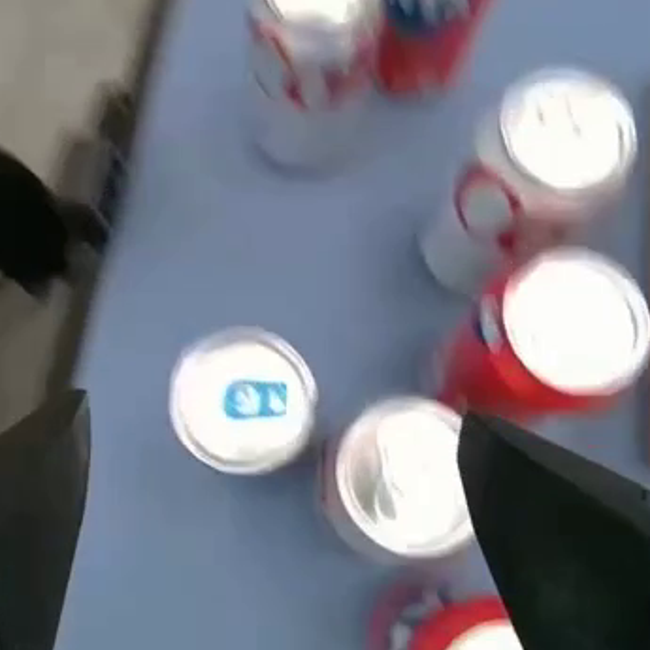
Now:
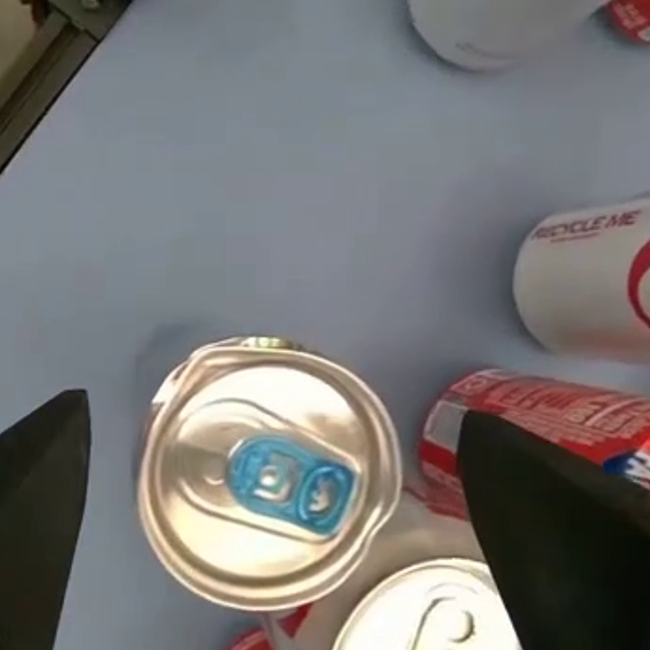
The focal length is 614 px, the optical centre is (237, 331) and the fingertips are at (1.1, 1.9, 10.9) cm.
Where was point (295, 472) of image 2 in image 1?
[257, 394]
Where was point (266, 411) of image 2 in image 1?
[234, 371]
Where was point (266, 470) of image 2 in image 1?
[246, 396]
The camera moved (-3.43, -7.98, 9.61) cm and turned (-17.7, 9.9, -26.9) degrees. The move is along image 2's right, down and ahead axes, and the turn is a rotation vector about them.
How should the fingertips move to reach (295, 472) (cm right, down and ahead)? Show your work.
Same point in image 1: (257, 394)
Lens distortion: small
With the camera's turn undone = (257, 394) rotated by (17.7, -9.9, 26.9) degrees = (166, 186)
Disparity in y = 186 - 472 = -286 px
Pixels from centre = 186 - 331 = -145 px
Depth = (focal length · move down - pixels from centre · move ahead) / disparity = (614 · (-7.98) - (-145) · 9.61) / (-286) = (-4899.72 - (-1393.45)) / (-286) = -3506.27 / (-286) = 12.3 cm
Right of the camera = (x - centre x) · depth / focal length = (295 - 237) · 12.3 / 614 = 1.2 cm
Down from the camera = (y - centre y) · depth / focal length = (472 - 331) · 12.3 / 614 = 2.8 cm
Offset = (right, down, depth) - fingertips = (1.2, 2.8, 12.3) - (1.1, 1.9, 10.9) = (0.1, 0.9, 1.4) cm
If I closed now, would that point be between the fingertips? maybe
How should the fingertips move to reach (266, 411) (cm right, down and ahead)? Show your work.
Same point in image 1: (234, 371)
Lens distortion: small
With the camera's turn undone = (234, 371) rotated by (17.7, -9.9, 26.9) degrees = (155, 152)
Disparity in y = 152 - 411 = -259 px
Pixels from centre = 152 - 331 = -179 px
Depth = (focal length · move down - pixels from centre · move ahead) / disparity = (614 · (-7.98) - (-179) · 9.61) / (-259) = (-4899.72 - (-1720.19)) / (-259) = -3179.53 / (-259) = 12.3 cm
Right of the camera = (x - centre x) · depth / focal length = (266 - 237) · 12.3 / 614 = 0.6 cm
Down from the camera = (y - centre y) · depth / focal length = (411 - 331) · 12.3 / 614 = 1.6 cm
Offset = (right, down, depth) - fingertips = (0.6, 1.6, 12.3) - (1.1, 1.9, 10.9) = (-0.5, -0.3, 1.4) cm
If I closed now, would that point be between the fingertips? maybe
